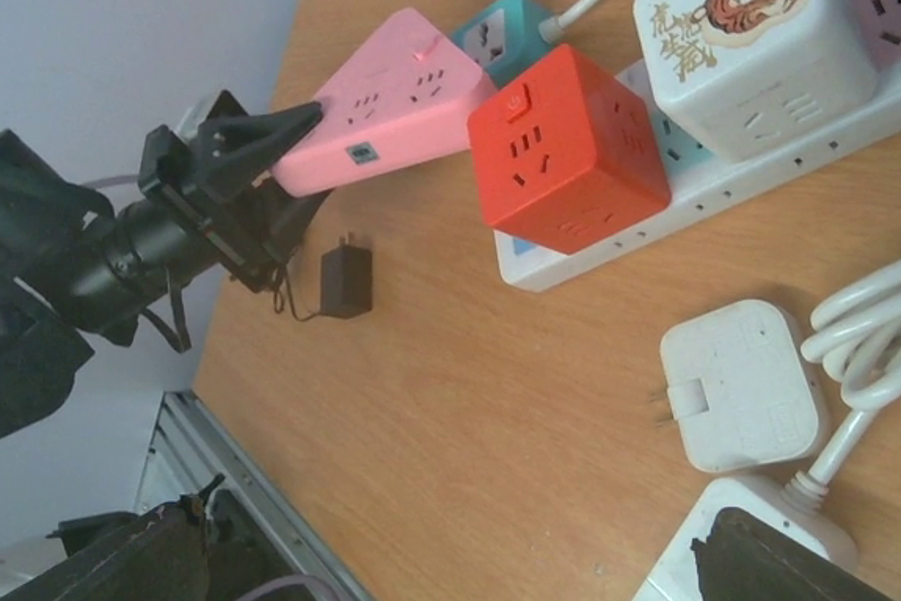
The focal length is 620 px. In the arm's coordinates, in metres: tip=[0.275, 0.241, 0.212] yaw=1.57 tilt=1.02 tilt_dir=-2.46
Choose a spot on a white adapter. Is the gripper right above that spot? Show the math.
White adapter: pixel (736, 380)
Spot straight below the gripper: (829, 510)
Error right in the picture ≈ -0.024 m
Error up in the picture ≈ 0.050 m
Picture right, in the arm's axes = (cos(yaw), sin(yaw)) = (cos(1.57), sin(1.57)) = (0.001, 1.000)
Picture up, in the arm's axes = (-sin(yaw), cos(yaw)) = (-1.000, 0.001)
Move = error right × picture right + error up × picture up = -0.024 × (0.001, 1.000) + 0.050 × (-1.000, 0.001) = (-0.050, -0.024) m
New position = tip + move = (0.275, 0.241) + (-0.050, -0.024) = (0.225, 0.217) m
Length of the move = √((-0.050)² + (-0.024)²) = 0.055 m
Lined up (within 0.02 m)? 0.055 ≥ 0.02, so no
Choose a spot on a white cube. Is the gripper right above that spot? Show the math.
White cube: pixel (744, 29)
Spot straight below the gripper: (829, 510)
Error right in the picture ≈ 0.021 m, after correcting for the viewing angle (in raw pixels, the point is left of the landing spot)
Error up in the picture ≈ 0.146 m
Picture right, in the arm's axes = (cos(yaw), sin(yaw)) = (cos(1.57), sin(1.57)) = (0.001, 1.000)
Picture up, in the arm's axes = (-sin(yaw), cos(yaw)) = (-1.000, 0.001)
Move = error right × picture right + error up × picture up = 0.021 × (0.001, 1.000) + 0.146 × (-1.000, 0.001) = (-0.146, 0.021) m
New position = tip + move = (0.275, 0.241) + (-0.146, 0.021) = (0.129, 0.262) m
Length of the move = √((-0.146)² + 0.021²) = 0.148 m
Lined up (within 0.02 m)? 0.148 ≥ 0.02, so no
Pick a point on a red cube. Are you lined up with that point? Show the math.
Red cube: pixel (572, 154)
Spot straight below the gripper: (829, 510)
Error right in the picture ≈ -0.046 m
Error up in the picture ≈ 0.131 m
Picture right, in the arm's axes = (cos(yaw), sin(yaw)) = (cos(1.57), sin(1.57)) = (0.001, 1.000)
Picture up, in the arm's axes = (-sin(yaw), cos(yaw)) = (-1.000, 0.001)
Move = error right × picture right + error up × picture up = -0.046 × (0.001, 1.000) + 0.131 × (-1.000, 0.001) = (-0.131, -0.046) m
New position = tip + move = (0.275, 0.241) + (-0.131, -0.046) = (0.144, 0.195) m
Length of the move = √((-0.131)² + (-0.046)²) = 0.139 m
Lined up (within 0.02 m)? 0.139 ≥ 0.02, so no
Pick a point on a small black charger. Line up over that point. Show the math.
Small black charger: pixel (346, 281)
Spot straight below the gripper: (829, 510)
Error right in the picture ≈ -0.292 m
Error up in the picture ≈ 0.157 m
Picture right, in the arm's axes = (cos(yaw), sin(yaw)) = (cos(1.57), sin(1.57)) = (0.001, 1.000)
Picture up, in the arm's axes = (-sin(yaw), cos(yaw)) = (-1.000, 0.001)
Move = error right × picture right + error up × picture up = -0.292 × (0.001, 1.000) + 0.157 × (-1.000, 0.001) = (-0.157, -0.292) m
New position = tip + move = (0.275, 0.241) + (-0.157, -0.292) = (0.118, -0.051) m
Length of the move = √((-0.157)² + (-0.292)²) = 0.332 m
Already lined up (within 0.02 m)? 0.332 ≥ 0.02, so no
